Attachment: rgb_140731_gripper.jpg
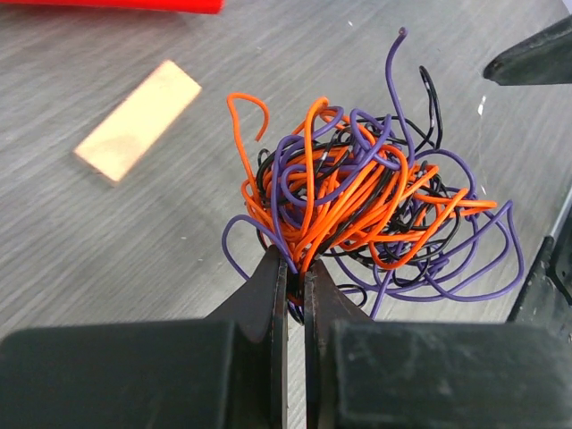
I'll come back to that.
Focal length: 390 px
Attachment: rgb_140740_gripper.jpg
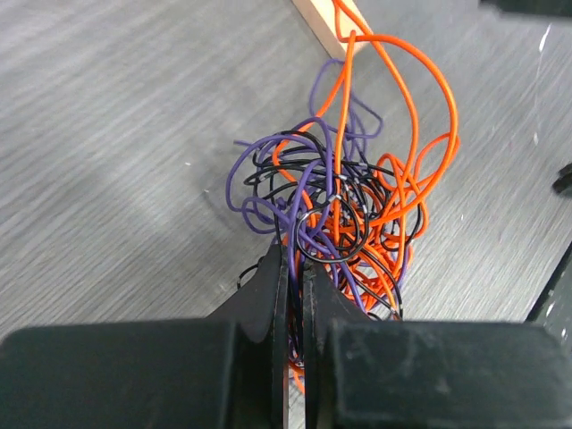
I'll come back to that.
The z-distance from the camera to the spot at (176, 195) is 186mm.
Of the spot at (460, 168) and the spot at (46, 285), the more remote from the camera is the spot at (460, 168).
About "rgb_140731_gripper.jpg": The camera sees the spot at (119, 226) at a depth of 209mm.
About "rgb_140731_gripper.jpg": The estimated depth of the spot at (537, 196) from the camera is 398mm.
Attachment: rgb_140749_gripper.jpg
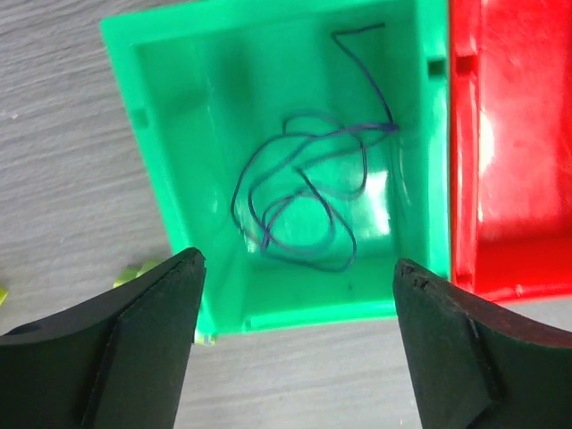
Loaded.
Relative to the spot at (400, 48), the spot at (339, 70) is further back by 46mm.
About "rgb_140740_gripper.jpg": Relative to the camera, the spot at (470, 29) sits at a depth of 278mm.
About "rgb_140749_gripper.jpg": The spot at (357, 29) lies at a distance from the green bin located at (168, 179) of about 123mm.
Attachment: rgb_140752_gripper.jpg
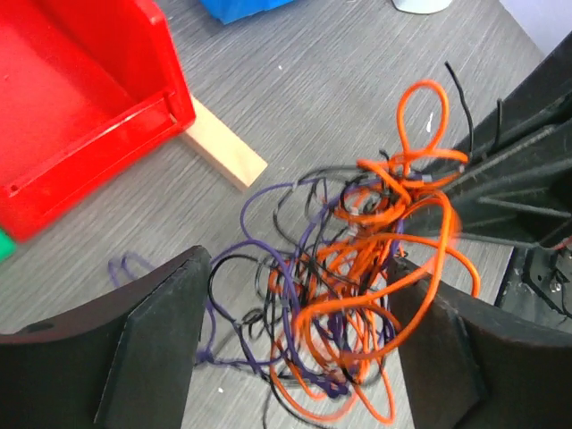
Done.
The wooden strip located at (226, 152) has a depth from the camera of 267mm.
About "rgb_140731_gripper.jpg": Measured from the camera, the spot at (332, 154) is 134mm away.
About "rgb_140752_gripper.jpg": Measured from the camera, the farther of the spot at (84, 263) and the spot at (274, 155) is the spot at (274, 155).
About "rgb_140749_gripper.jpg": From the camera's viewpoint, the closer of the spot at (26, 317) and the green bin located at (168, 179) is the green bin located at (168, 179).
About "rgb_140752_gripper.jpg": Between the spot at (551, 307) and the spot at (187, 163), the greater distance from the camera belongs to the spot at (551, 307).
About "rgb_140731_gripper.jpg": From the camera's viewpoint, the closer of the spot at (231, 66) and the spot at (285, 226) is the spot at (285, 226).
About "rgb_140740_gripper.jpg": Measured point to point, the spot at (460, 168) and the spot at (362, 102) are 92mm apart.
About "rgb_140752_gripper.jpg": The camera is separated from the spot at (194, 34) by 299mm.
